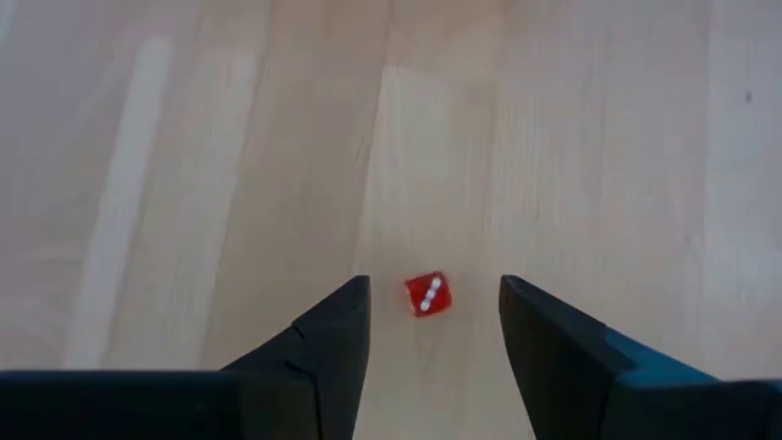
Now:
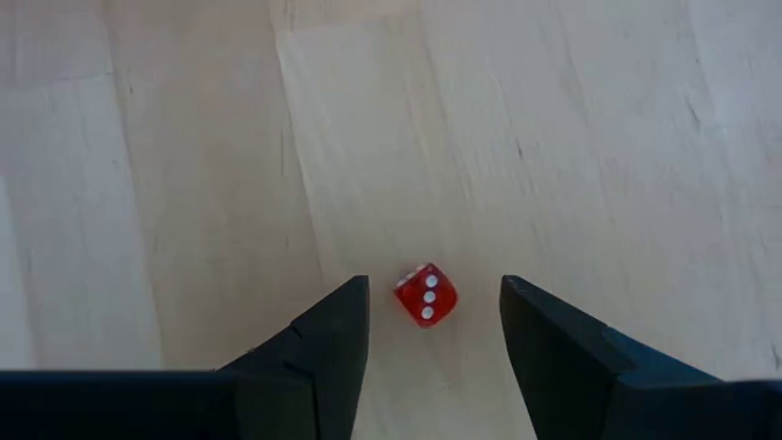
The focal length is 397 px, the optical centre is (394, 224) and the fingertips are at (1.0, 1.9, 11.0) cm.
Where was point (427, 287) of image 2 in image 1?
[430, 288]
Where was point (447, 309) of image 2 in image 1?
[442, 306]
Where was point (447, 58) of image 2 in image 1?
[508, 124]
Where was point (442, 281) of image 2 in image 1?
[443, 286]
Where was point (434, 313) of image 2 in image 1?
[430, 307]
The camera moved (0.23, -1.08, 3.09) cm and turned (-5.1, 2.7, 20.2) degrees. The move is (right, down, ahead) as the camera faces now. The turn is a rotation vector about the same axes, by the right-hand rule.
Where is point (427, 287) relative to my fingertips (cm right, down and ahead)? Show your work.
Match in image 1: (430, 288)
Lens distortion: small
With the camera's turn undone = (430, 288) rotated by (5.1, -2.7, -20.2) degrees = (425, 240)
Disparity in y = 240 - 287 = -47 px
Pixels from centre = 240 - 224 = 16 px
Depth = (focal length · move down - pixels from centre · move ahead) / disparity = (397 · (-1.08) - 16 · 3.09) / (-47) = (-428.76 - 49.44) / (-47) = -478.2 / (-47) = 10.2 cm
Right of the camera = (x - centre x) · depth / focal length = (427 - 394) · 10.2 / 397 = 0.8 cm
Down from the camera = (y - centre y) · depth / focal length = (287 - 224) · 10.2 / 397 = 1.6 cm
From the fingertips = (right, down, depth) - fingertips = (0.8, 1.6, 10.2) - (1.0, 1.9, 11.0) = (-0.2, -0.3, -0.8) cm
Is that point where the fingertips would close? yes
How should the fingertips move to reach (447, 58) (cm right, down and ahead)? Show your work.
Match in image 1: (508, 124)
Lens distortion: small
With the camera's turn undone = (508, 124) rotated by (5.1, -2.7, -20.2) degrees = (443, 56)
Disparity in x = 443 - 447 = -4 px, too small to triangulate
Depth by eye ≈ 12.1 cm
Right of the camera = (x - centre x) · depth / focal length = (447 - 394) · 12.1 / 397 = 1.6 cm
Down from the camera = (y - centre y) · depth / focal length = (58 - 224) · 12.1 / 397 = -5.1 cm
From the fingertips = (right, down, depth) - fingertips = (1.6, -5.1, 12.1) - (1.0, 1.9, 11.0) = (0.6, -7.0, 1.1) cm
Is that point where the fingertips would close? no
